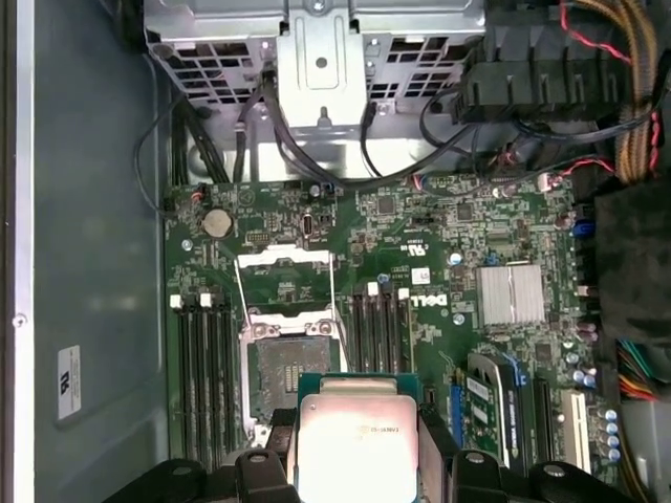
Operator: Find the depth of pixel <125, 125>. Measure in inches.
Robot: 10.0 in.
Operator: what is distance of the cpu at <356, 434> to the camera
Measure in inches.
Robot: Estimated at 5.7 in.
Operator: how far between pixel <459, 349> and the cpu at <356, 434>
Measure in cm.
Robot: Roughly 17.8 cm in a straight line.
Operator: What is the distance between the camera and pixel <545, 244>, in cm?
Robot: Maybe 30.8 cm.
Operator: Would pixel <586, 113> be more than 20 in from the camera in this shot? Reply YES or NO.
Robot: NO
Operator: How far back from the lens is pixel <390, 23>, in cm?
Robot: It's 23.4 cm away.
